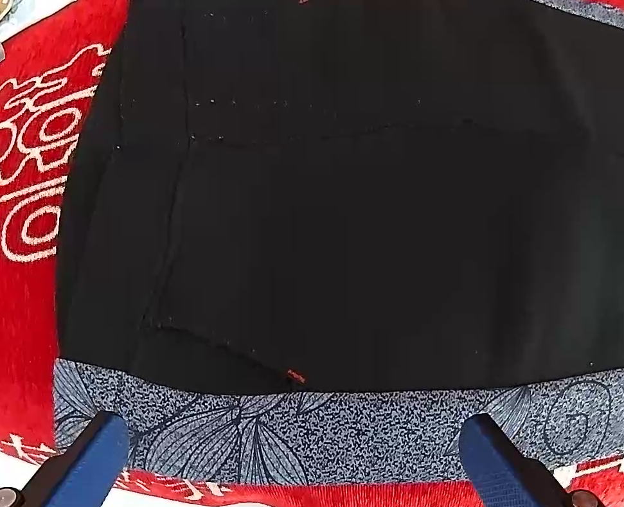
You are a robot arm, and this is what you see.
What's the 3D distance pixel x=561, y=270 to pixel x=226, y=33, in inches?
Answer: roughly 9.5 in
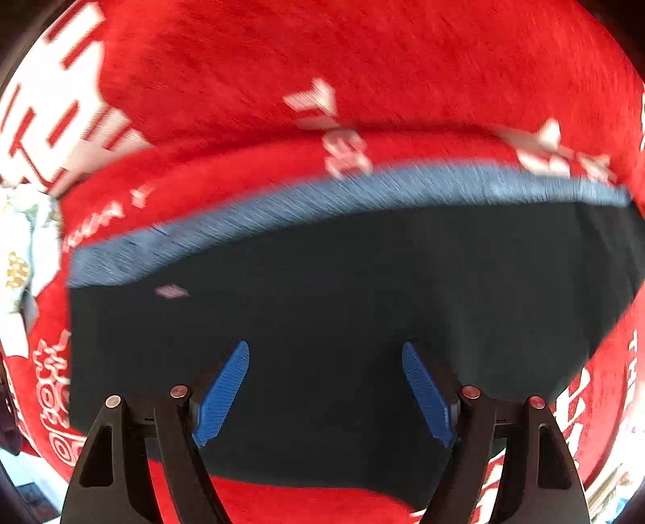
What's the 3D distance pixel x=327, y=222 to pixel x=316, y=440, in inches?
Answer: roughly 5.1 in
